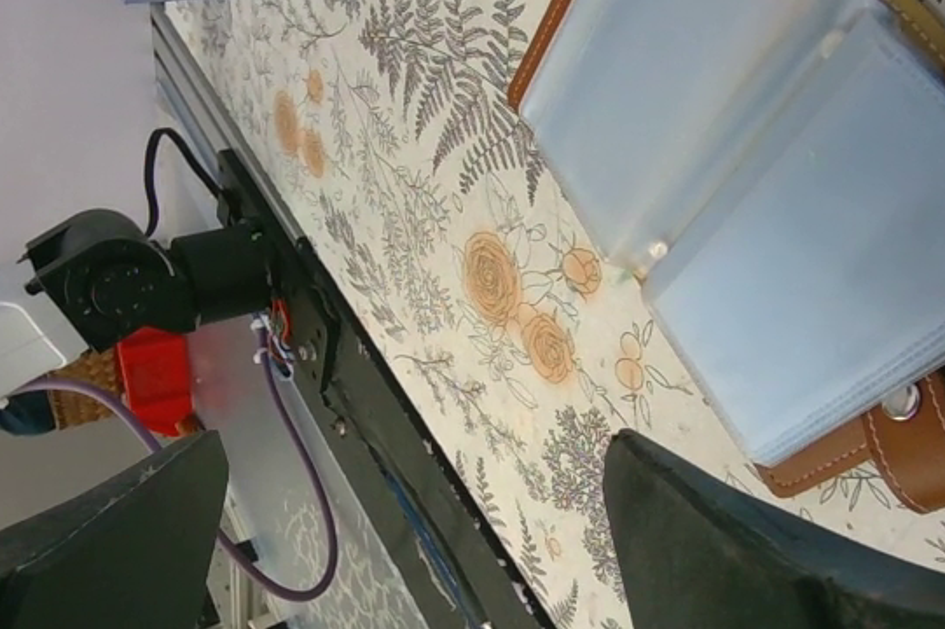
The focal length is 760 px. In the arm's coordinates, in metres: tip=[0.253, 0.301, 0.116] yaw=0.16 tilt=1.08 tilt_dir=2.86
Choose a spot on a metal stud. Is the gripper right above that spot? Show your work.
Metal stud: pixel (902, 402)
Going straight down, the gripper lands at: (750, 324)
Offset right in the picture: about 0.040 m
Offset up in the picture: about -0.002 m
Picture right, in the arm's axes = (cos(yaw), sin(yaw)) = (cos(0.16), sin(0.16)) = (0.987, 0.159)
Picture up, in the arm's axes = (-sin(yaw), cos(yaw)) = (-0.159, 0.987)
Move = offset right * picture right + offset up * picture up = 0.040 * (0.987, 0.159) + (-0.002) * (-0.159, 0.987) = (0.040, 0.004) m
Goal = tip + move = (0.253, 0.301) + (0.040, 0.004) = (0.293, 0.305) m
Length of the move = sqrt(0.040^2 + 0.004^2) = 0.040 m
Lined up (within 0.02 m)? 0.040 >= 0.02, so no
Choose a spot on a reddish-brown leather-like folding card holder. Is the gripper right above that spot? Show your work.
Reddish-brown leather-like folding card holder: pixel (804, 182)
Going straight down, the gripper lands at: (750, 324)
Offset right in the picture: about 0.005 m
Offset up in the picture: about 0.038 m
Picture right, in the arm's axes = (cos(yaw), sin(yaw)) = (cos(0.16), sin(0.16)) = (0.987, 0.159)
Picture up, in the arm's axes = (-sin(yaw), cos(yaw)) = (-0.159, 0.987)
Move = offset right * picture right + offset up * picture up = 0.005 * (0.987, 0.159) + 0.038 * (-0.159, 0.987) = (-0.001, 0.038) m
Goal = tip + move = (0.253, 0.301) + (-0.001, 0.038) = (0.252, 0.339) m
Length of the move = sqrt((-0.001)^2 + 0.038^2) = 0.038 m
Lined up (within 0.02 m)? 0.038 >= 0.02, so no
